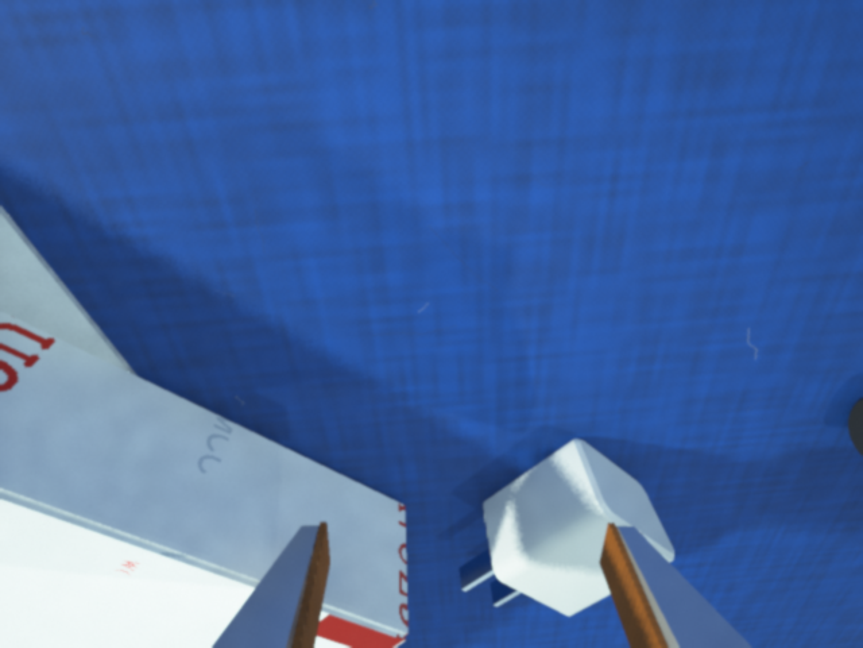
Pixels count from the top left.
To aim the arm at point [432, 374], jog it 0.6 cm left and 2.3 cm up.
To aim the arm at point [829, 601], jog it 13.6 cm right and 8.6 cm down.
To aim the arm at point [816, 632], jog it 14.1 cm right and 10.8 cm down.
Measured against the claw, the charger at pixel [560, 529] lies right.
